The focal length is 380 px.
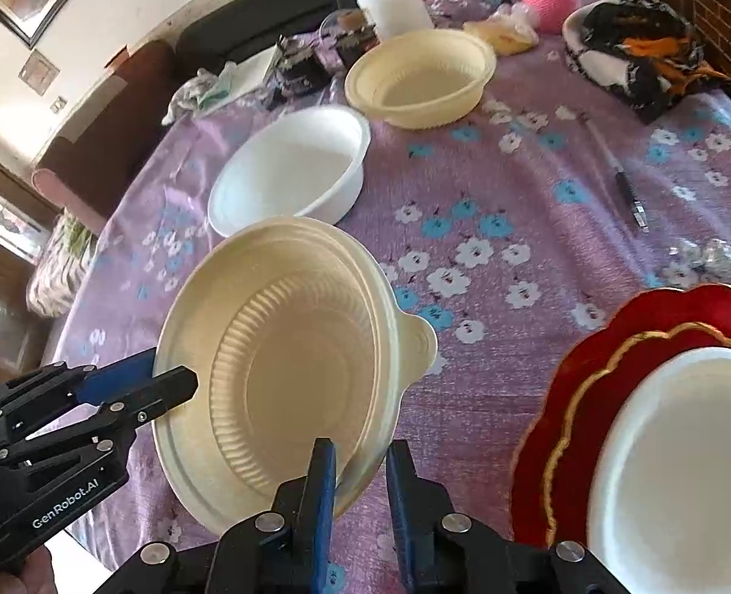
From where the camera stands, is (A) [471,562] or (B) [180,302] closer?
(A) [471,562]

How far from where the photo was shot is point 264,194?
346 mm

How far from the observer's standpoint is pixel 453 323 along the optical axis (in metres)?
0.23

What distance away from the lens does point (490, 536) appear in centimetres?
6.6

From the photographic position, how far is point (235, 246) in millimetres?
184

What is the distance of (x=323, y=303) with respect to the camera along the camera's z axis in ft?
0.60

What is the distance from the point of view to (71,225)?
1797mm

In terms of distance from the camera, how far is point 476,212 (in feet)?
0.86

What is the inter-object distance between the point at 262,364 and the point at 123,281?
0.36 metres

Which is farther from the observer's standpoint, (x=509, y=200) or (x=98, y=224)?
(x=98, y=224)

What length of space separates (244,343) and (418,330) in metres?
0.11

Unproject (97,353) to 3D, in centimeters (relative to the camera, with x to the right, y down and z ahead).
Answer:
(-33.1, 5.8, 37.6)

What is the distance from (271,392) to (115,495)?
9.19 inches

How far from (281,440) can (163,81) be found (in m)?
1.96

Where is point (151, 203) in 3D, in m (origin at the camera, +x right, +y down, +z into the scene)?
(-0.326, -0.156, 0.503)

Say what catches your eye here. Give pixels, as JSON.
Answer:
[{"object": "white plate", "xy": [709, 455]}]

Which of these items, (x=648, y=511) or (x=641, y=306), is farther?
(x=641, y=306)

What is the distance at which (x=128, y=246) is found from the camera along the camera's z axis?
468mm
